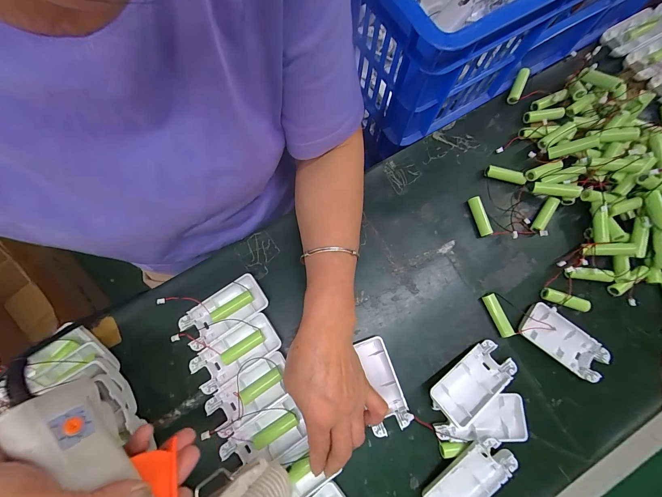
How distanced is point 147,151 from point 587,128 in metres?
0.510

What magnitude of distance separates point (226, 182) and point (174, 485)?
0.229 meters

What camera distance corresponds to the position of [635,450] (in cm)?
32.5

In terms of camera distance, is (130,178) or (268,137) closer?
(130,178)

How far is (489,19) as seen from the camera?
25.5cm

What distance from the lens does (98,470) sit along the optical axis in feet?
0.566

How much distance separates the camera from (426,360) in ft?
1.094

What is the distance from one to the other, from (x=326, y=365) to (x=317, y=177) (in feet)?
0.607

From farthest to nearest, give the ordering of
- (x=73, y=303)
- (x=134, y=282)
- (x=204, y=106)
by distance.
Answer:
(x=134, y=282) > (x=73, y=303) > (x=204, y=106)

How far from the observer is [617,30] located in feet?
1.412

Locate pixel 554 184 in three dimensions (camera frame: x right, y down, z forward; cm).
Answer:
(28.6, -8.2, 38.0)

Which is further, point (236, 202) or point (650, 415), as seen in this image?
point (650, 415)

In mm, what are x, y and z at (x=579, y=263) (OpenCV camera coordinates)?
(284, 17, 339)

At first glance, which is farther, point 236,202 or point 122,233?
point 236,202

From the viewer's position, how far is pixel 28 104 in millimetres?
160

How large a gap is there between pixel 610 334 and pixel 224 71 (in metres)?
0.490

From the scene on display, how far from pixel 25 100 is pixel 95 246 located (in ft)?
0.444

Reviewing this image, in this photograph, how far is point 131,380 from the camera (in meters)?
0.321

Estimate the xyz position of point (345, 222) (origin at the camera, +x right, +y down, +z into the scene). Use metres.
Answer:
(0.015, -0.026, 0.298)

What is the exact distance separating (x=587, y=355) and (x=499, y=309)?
11.4 cm

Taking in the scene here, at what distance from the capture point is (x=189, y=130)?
0.698 ft

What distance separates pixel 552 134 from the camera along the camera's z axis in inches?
15.31

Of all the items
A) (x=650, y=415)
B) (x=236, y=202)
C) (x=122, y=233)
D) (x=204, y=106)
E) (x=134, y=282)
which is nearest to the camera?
(x=204, y=106)
